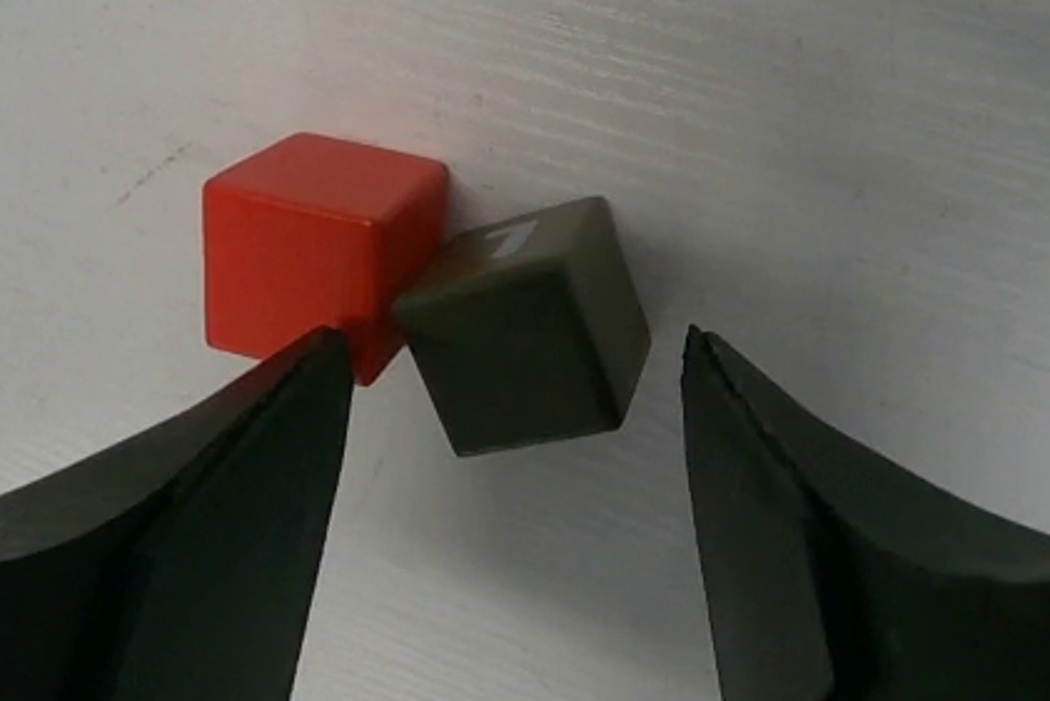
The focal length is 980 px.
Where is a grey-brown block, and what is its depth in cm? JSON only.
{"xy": [525, 330], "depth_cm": 14.2}
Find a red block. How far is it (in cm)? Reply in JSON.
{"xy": [320, 225], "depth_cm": 14.5}
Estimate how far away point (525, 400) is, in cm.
14.8
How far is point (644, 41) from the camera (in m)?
0.153
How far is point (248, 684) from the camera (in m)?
0.103
